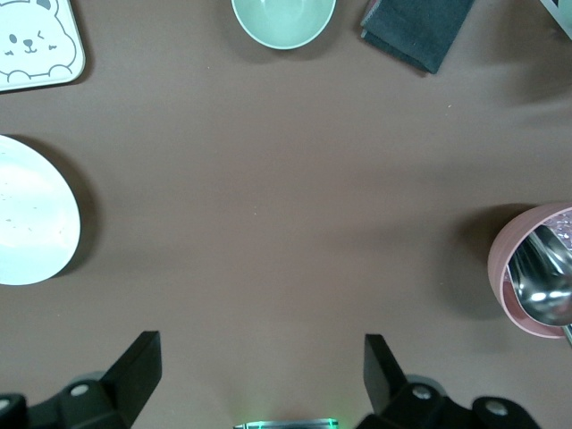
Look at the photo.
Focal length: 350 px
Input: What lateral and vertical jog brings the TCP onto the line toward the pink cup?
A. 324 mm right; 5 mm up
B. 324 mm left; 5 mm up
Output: A.
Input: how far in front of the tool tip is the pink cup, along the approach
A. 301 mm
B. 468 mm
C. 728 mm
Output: A.
